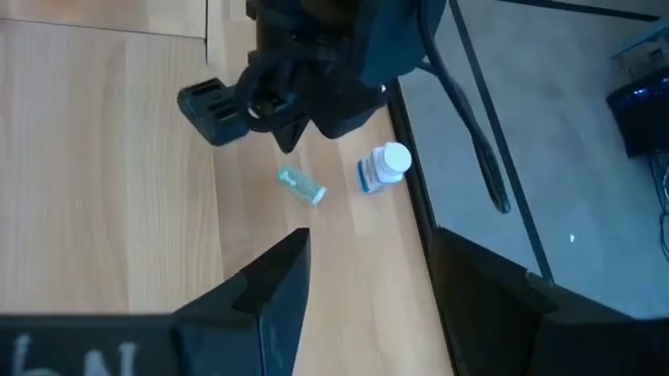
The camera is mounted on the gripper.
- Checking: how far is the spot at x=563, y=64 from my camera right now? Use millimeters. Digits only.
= 2263
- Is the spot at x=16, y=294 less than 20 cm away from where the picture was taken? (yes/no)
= no
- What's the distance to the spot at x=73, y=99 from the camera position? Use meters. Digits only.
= 0.347
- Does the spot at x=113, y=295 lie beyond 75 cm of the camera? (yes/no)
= no
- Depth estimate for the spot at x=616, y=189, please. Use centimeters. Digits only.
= 207.6
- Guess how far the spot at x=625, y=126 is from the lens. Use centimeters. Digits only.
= 225.0
